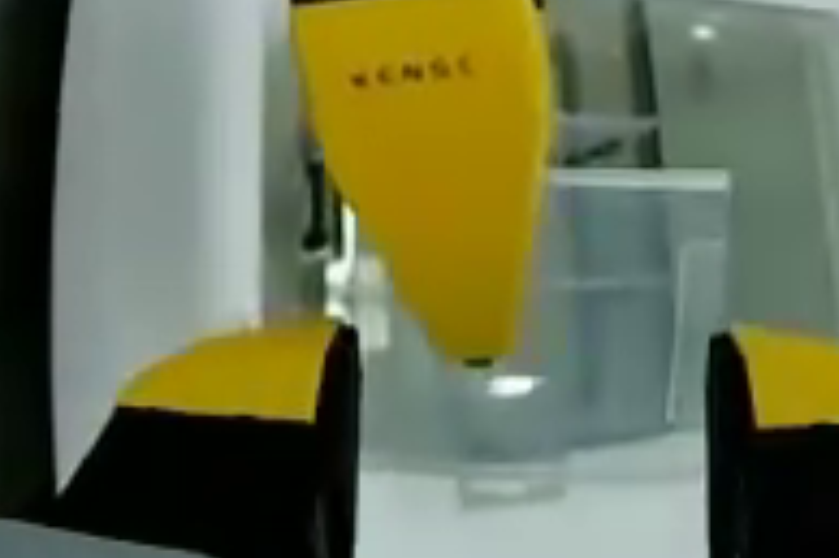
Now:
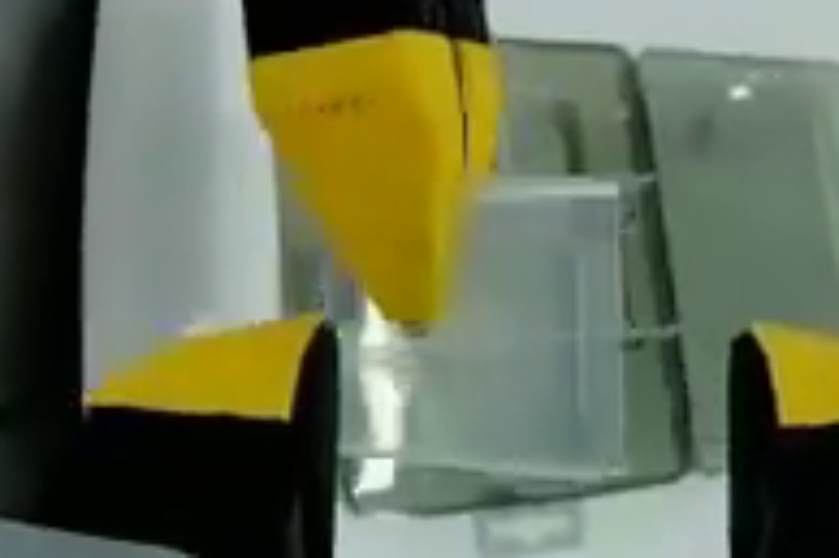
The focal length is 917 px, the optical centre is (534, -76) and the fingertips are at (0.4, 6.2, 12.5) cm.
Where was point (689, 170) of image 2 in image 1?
[689, 116]
